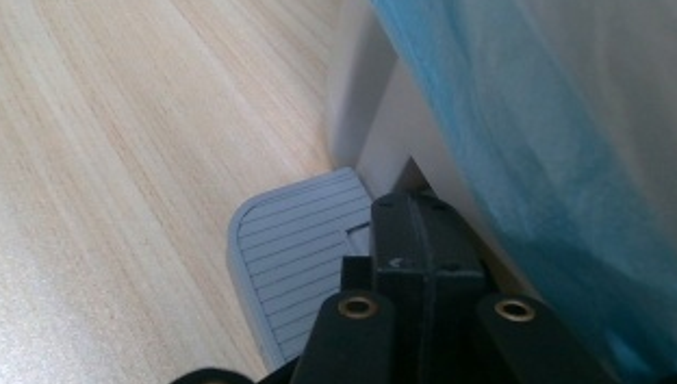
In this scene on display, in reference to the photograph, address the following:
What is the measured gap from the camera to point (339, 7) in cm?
17.3

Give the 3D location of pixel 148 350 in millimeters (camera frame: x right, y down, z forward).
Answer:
(-39, 33, 98)

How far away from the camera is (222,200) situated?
121 millimetres

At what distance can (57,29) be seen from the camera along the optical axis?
139 mm

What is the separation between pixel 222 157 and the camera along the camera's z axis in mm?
128

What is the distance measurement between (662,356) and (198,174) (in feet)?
0.343

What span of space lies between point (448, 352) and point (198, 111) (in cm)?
9.7

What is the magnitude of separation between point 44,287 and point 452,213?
3.35 inches

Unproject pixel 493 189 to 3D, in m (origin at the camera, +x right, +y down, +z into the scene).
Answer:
(0.025, 0.000, 0.073)

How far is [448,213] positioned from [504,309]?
0.077ft

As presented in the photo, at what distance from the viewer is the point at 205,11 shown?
156mm

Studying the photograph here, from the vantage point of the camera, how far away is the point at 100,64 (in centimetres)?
13.6

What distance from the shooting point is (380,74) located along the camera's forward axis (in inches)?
3.74

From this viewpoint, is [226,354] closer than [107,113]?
Yes

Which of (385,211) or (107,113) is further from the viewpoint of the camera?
(107,113)

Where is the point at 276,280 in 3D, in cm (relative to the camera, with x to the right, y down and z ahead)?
(-1.3, 1.9, 10.2)

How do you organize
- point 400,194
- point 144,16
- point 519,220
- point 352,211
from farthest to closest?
point 144,16 > point 352,211 > point 400,194 > point 519,220

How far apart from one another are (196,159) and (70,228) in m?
0.033

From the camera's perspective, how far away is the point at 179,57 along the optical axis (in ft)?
0.469

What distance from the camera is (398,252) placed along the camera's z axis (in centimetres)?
7.3

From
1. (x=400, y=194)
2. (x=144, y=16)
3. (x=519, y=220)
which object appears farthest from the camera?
(x=144, y=16)

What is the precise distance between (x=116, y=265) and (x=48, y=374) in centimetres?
2.4
